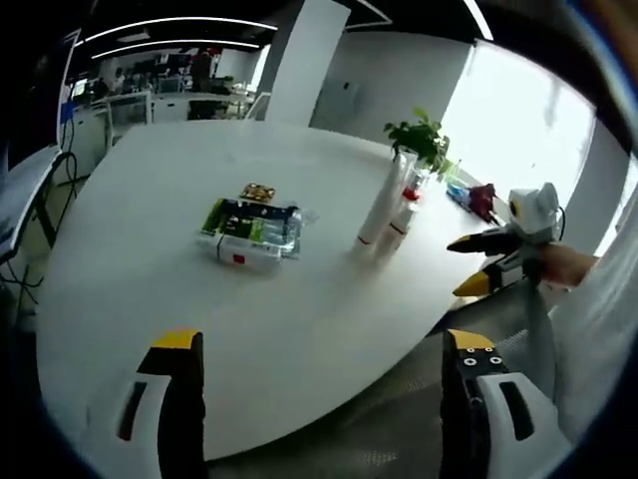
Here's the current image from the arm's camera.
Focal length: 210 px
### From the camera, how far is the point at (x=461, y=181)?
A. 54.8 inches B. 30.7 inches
A

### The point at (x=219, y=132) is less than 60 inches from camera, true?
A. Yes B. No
A

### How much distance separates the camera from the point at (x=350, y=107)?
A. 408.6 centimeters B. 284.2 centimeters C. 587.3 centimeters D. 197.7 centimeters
B

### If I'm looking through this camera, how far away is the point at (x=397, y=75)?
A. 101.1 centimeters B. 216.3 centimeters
B

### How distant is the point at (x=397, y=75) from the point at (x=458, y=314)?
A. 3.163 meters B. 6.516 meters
A

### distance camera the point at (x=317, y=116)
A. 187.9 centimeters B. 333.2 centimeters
B

